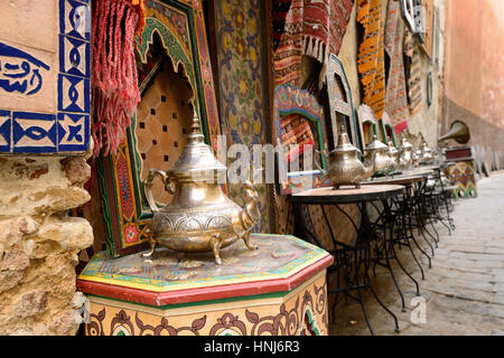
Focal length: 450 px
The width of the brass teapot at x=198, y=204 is 8 inches.
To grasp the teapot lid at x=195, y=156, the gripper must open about 4 inches.
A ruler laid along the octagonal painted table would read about 16 inches.
